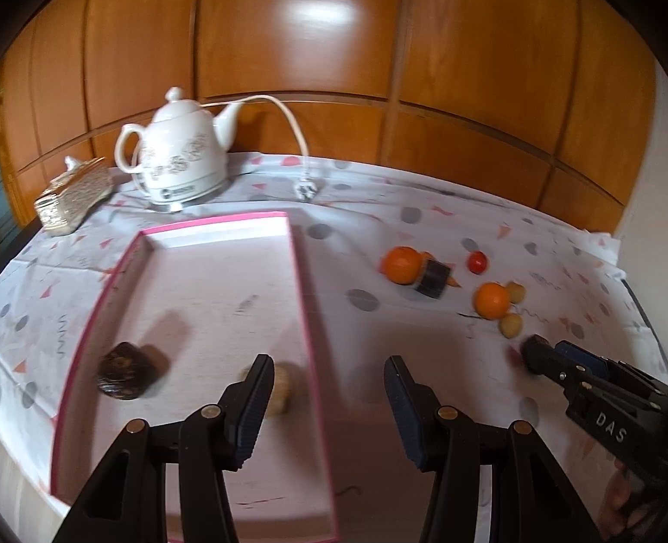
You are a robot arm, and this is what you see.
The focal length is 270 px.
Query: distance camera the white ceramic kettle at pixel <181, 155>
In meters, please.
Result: 0.311 m.
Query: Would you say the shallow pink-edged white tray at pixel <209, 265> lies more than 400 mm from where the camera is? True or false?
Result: False.
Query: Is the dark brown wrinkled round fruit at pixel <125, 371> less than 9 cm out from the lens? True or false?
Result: False.
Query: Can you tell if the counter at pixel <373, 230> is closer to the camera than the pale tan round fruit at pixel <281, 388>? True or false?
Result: False.
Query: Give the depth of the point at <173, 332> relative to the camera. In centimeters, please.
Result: 18.7 cm.
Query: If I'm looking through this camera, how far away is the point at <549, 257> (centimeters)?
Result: 35.8 cm.
